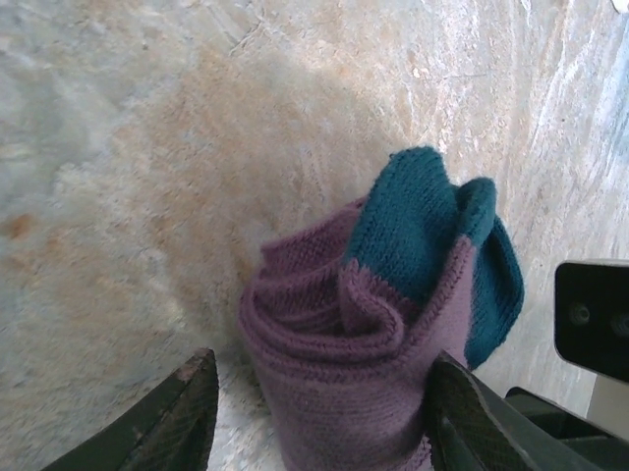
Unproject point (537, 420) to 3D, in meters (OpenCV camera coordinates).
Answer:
(0.081, 0.066, 0.138)

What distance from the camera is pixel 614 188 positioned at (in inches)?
10.95

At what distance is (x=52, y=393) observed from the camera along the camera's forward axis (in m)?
0.079

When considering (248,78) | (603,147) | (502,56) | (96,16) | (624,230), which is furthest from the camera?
(624,230)

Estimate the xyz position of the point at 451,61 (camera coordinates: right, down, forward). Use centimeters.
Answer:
(5.3, -6.7, 14.6)

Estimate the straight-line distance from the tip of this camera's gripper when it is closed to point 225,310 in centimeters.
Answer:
2.8

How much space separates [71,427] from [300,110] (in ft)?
0.308

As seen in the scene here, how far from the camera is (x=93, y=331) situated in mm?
82

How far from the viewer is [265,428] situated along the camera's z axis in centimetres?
11.3

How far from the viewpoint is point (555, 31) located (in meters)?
0.195

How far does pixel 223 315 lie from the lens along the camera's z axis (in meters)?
0.100

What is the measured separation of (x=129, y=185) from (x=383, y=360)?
65 millimetres

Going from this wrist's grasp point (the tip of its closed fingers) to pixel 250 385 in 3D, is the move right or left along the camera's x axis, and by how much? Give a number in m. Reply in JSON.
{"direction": "left", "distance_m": 0.019}

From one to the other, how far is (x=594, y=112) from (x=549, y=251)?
0.096 m

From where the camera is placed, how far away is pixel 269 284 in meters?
0.093

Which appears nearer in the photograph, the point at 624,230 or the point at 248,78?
the point at 248,78

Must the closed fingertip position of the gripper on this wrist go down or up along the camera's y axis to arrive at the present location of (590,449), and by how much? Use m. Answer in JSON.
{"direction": "down", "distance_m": 0.032}

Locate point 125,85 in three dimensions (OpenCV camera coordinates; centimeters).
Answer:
(-4.0, -3.2, 8.0)

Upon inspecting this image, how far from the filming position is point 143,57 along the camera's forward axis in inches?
3.23

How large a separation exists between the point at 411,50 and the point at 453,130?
0.037 meters

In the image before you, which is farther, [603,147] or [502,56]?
[603,147]

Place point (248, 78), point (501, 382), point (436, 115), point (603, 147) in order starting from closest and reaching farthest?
point (248, 78), point (436, 115), point (501, 382), point (603, 147)

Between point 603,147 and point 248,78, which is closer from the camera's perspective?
point 248,78

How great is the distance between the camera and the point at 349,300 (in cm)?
7.8

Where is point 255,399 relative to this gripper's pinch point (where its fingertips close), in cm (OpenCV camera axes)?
(-1.8, 1.3, 1.4)

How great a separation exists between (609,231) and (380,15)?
26.5cm

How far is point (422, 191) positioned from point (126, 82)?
6.8 cm
